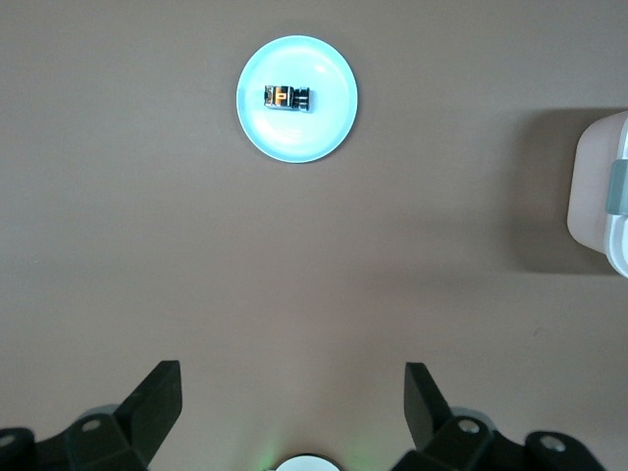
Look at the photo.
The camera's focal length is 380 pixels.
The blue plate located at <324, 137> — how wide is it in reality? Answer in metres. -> About 0.186 metres.
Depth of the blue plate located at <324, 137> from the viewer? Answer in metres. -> About 0.593 metres.
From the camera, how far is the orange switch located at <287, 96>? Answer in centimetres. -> About 56.0 centimetres.
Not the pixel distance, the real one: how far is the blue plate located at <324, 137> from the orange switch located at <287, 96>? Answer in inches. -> About 3.3 inches.
